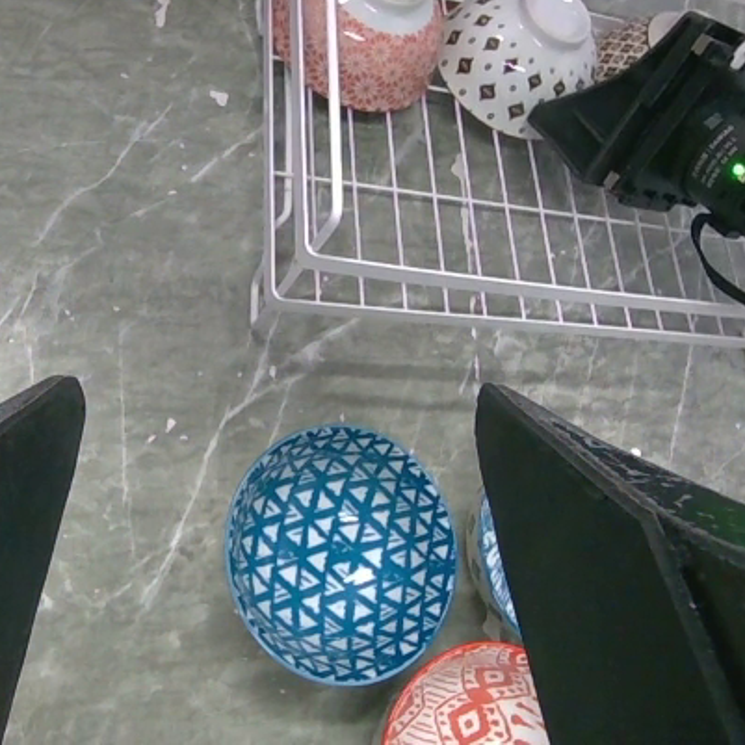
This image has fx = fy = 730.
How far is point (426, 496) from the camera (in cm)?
36.5
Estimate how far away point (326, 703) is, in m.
0.36
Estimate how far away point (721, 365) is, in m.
0.53
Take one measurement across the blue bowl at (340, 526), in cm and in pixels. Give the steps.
Physical size ≈ 11.6 cm
Edge pixels: (340, 426), (340, 684)
Size in the image = 684 - 426 = 258 px
